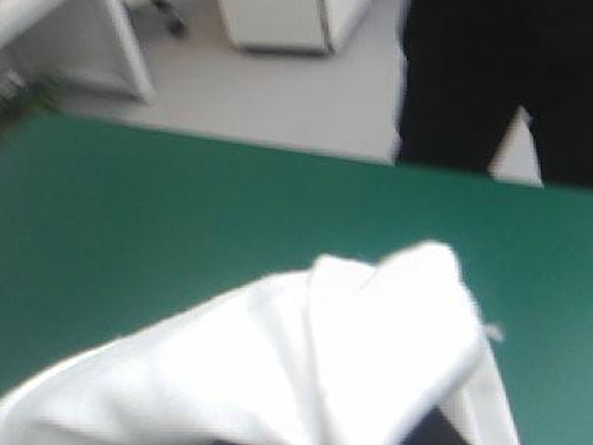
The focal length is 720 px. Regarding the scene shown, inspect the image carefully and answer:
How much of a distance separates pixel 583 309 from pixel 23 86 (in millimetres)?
2529

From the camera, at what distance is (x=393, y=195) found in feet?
2.699

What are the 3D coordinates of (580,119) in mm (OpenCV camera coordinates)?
(389, -140, 964)

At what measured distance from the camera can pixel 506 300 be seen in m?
0.685

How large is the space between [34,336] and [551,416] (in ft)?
1.694

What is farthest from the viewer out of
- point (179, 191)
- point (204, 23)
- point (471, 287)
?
point (204, 23)

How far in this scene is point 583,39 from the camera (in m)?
0.861

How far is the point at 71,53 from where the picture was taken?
2672 mm

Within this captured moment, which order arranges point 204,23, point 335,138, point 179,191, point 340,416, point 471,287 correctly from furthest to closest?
point 204,23, point 335,138, point 179,191, point 471,287, point 340,416

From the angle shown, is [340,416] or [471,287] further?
[471,287]

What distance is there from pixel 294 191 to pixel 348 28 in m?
1.996

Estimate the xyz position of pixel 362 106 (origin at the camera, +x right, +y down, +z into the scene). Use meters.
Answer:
(0.221, -0.386, 2.373)

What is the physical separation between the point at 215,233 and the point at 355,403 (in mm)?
747

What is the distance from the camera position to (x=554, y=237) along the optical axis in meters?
0.731

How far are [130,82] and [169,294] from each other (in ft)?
6.583

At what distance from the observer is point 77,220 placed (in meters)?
0.896

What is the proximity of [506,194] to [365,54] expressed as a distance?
1.918 meters

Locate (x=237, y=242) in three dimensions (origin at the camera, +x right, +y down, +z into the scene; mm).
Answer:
(-66, 22, 815)

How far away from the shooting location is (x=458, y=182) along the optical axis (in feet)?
2.684

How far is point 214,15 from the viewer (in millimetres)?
3048

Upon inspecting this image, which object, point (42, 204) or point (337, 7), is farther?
point (337, 7)

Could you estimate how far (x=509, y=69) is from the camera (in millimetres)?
942

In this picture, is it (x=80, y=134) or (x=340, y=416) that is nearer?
(x=340, y=416)
